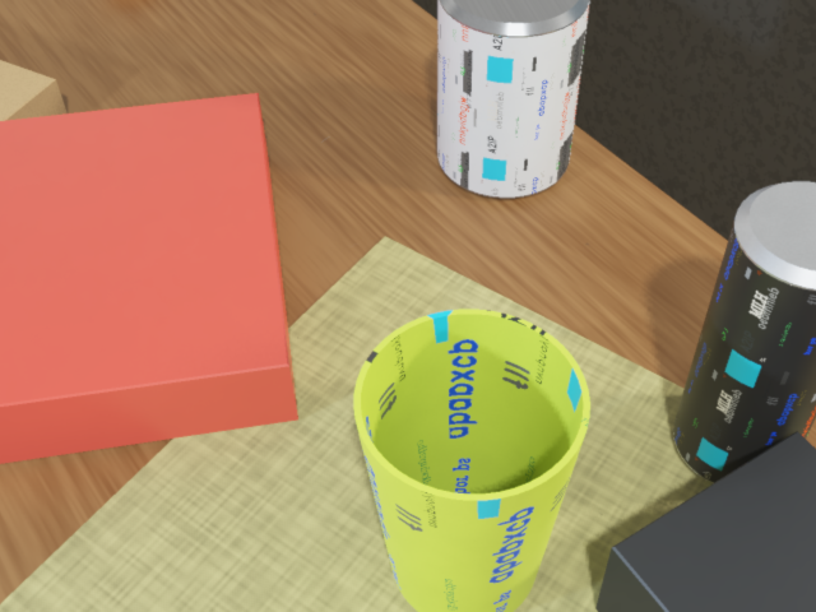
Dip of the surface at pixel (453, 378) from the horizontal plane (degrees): 85
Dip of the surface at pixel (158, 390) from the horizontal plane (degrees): 89
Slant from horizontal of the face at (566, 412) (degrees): 85
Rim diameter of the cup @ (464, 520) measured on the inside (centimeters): 7
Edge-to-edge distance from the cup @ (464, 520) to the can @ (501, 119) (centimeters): 17
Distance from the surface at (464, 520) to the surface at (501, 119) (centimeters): 25
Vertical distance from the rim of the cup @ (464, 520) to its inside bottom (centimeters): 11
